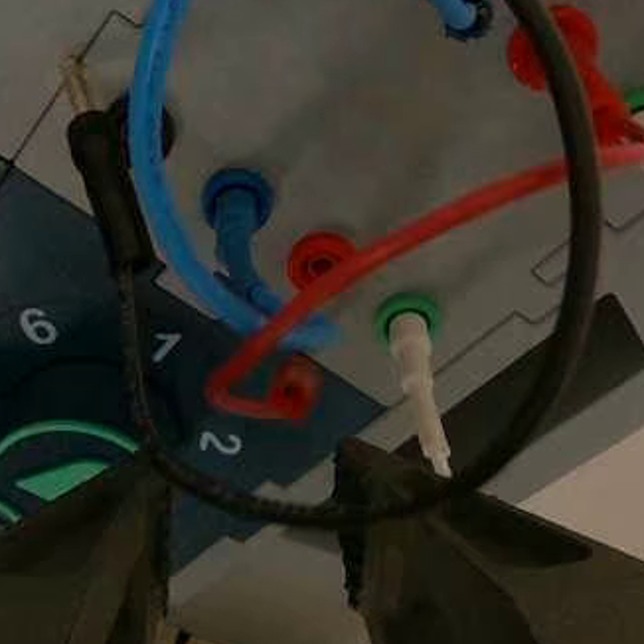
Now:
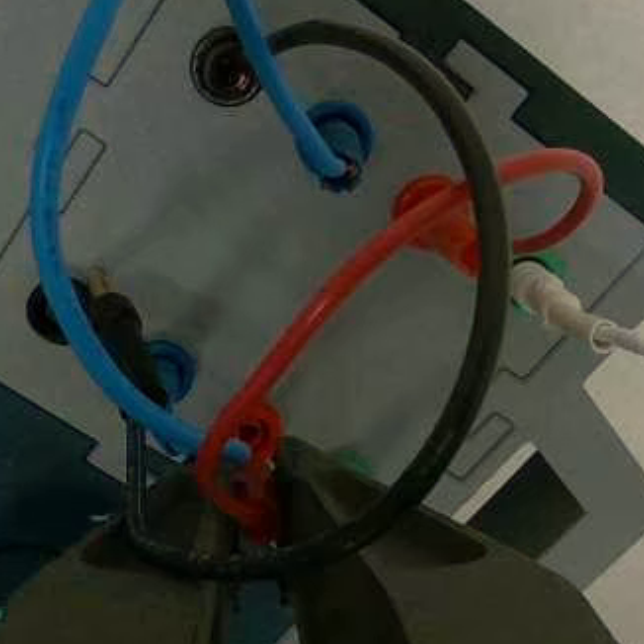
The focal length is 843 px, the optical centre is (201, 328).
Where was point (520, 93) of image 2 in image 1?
out of view
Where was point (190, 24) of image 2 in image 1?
out of view
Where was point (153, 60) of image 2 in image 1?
out of view
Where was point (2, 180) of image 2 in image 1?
out of view
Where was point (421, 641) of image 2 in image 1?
on the gripper
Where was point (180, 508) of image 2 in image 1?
on the gripper
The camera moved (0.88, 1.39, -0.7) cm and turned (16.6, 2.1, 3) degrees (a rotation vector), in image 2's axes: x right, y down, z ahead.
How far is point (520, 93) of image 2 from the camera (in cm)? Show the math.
Match in image 1: out of view, so can't triangulate
Estimated depth ≈ 14.7 cm
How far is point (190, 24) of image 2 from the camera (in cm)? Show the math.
Match in image 1: out of view, so can't triangulate
Estimated depth ≈ 14.5 cm
